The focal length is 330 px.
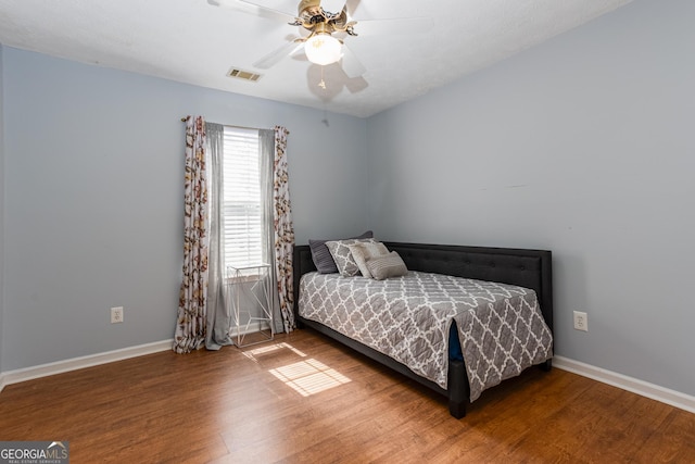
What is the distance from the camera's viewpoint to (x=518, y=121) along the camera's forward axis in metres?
2.62

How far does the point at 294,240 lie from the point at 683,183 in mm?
3068

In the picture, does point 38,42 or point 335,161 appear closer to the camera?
point 38,42

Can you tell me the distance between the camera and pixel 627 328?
209 cm

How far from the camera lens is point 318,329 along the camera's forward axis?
3154 mm

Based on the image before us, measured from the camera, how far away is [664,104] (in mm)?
1909

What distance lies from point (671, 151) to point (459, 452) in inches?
80.9

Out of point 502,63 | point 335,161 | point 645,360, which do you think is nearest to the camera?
point 645,360

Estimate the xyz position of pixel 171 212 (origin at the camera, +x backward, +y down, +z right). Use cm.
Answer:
(-295, -18, -160)

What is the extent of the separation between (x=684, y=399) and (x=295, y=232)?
3219 mm

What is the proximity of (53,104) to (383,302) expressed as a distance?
2901mm

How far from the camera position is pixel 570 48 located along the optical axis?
90.1 inches

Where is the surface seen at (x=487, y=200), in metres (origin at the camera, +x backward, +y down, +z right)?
(-2.86, -0.28, 1.23)

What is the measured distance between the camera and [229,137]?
127 inches

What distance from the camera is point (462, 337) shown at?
1824 mm

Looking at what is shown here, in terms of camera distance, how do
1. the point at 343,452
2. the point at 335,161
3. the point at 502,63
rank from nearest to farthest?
the point at 343,452 < the point at 502,63 < the point at 335,161

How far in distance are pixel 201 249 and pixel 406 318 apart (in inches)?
77.6

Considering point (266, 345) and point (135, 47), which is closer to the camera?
point (135, 47)

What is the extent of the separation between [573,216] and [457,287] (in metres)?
0.94

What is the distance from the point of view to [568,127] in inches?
91.2

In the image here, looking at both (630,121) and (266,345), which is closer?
(630,121)

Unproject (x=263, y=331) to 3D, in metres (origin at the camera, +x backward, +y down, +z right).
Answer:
(-3.38, 1.04, -0.88)

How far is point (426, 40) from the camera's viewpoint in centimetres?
236
